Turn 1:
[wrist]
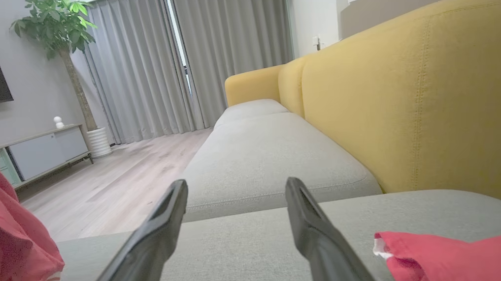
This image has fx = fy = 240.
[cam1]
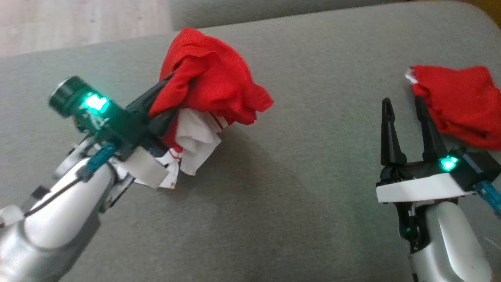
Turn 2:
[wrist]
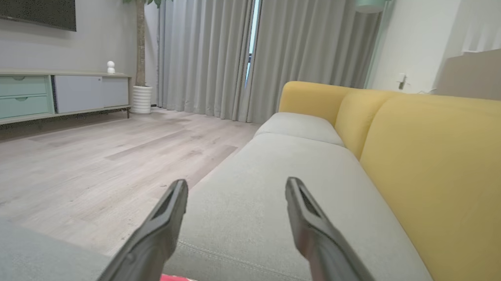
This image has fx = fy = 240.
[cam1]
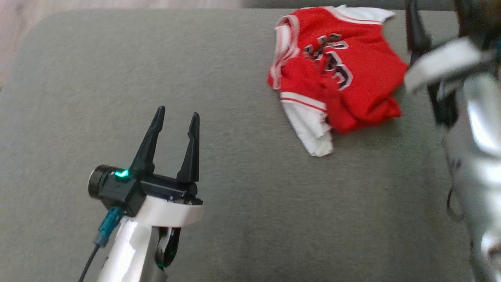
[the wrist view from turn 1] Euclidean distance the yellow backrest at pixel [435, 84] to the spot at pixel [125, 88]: 3.82 m.
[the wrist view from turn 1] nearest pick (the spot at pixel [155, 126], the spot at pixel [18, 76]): The spot at pixel [18, 76].
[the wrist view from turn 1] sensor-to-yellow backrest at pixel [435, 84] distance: 0.47 m.
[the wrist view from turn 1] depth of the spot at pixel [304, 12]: 2.47 m.
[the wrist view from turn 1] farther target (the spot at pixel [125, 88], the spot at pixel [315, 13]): The spot at pixel [125, 88].
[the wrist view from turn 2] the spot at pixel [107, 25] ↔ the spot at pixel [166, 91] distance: 1.19 m.
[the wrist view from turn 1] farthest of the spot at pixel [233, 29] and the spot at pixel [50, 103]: The spot at pixel [233, 29].
